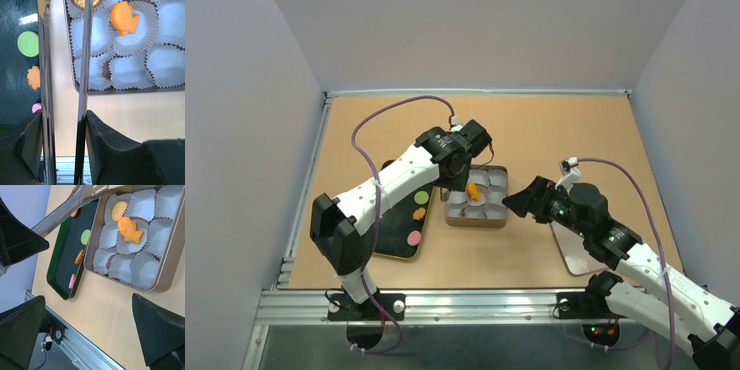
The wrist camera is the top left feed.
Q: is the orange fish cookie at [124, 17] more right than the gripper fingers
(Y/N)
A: Y.
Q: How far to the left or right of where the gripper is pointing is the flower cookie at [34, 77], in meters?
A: Around 0.061 m left.
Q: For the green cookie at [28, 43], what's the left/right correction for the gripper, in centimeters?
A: Estimate: 6.7 cm left.
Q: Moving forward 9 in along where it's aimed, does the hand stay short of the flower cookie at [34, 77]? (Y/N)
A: N.
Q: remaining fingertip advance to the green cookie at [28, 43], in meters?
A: 0.164 m along the approach axis.
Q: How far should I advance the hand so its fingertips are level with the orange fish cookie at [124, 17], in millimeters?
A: 137 mm ahead.
